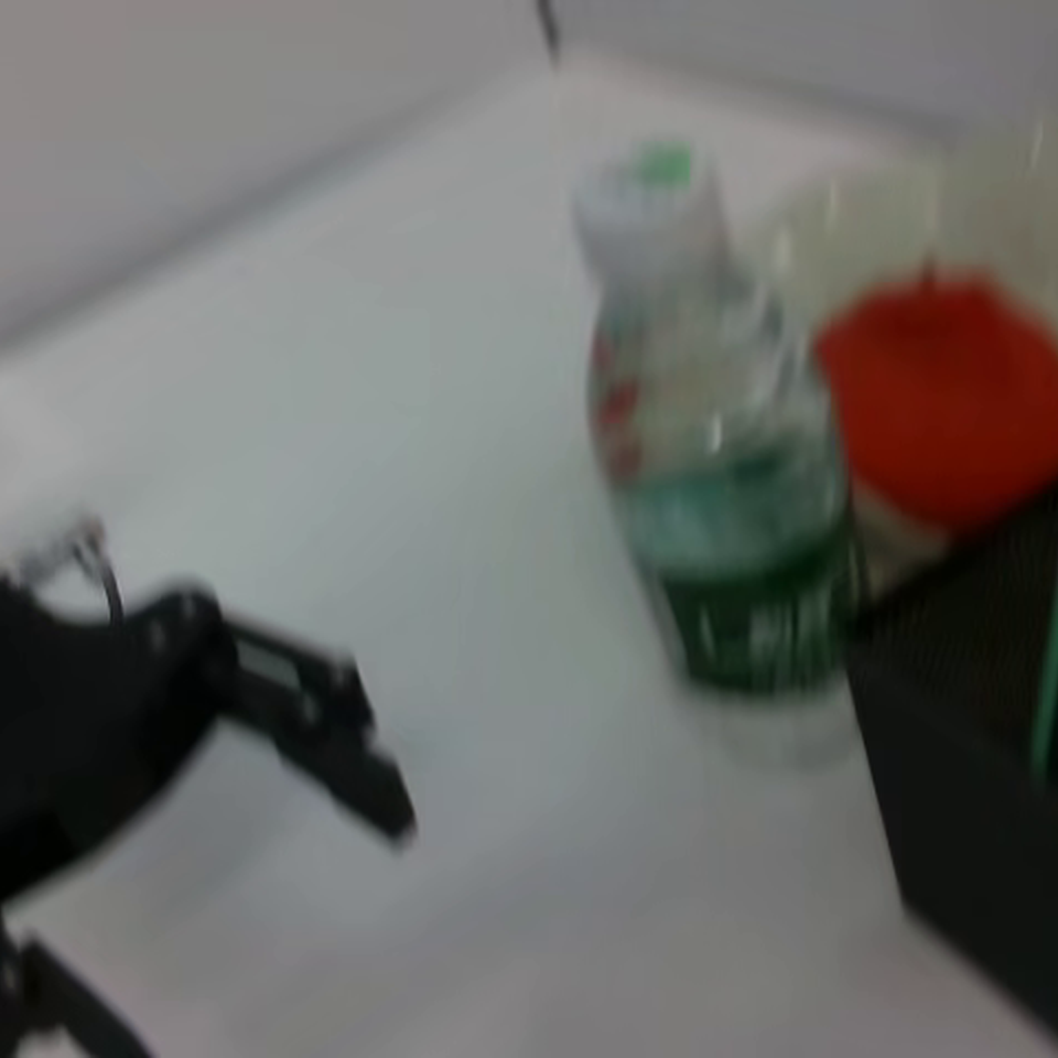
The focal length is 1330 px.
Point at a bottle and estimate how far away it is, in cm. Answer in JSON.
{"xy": [719, 450], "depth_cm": 31.4}
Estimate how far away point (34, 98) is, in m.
0.737
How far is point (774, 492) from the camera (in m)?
0.320
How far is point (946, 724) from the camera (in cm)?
25.2
